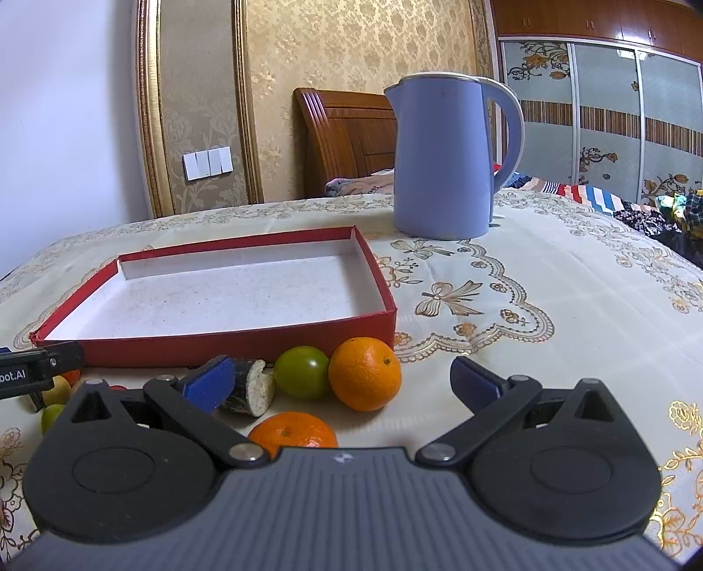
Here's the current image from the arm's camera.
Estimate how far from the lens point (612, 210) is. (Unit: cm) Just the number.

126.4

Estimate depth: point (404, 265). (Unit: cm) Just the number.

35.7

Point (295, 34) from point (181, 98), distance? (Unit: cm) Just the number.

60.7

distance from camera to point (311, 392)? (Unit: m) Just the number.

0.179

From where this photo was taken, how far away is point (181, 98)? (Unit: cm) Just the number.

84.8

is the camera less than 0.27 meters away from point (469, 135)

No

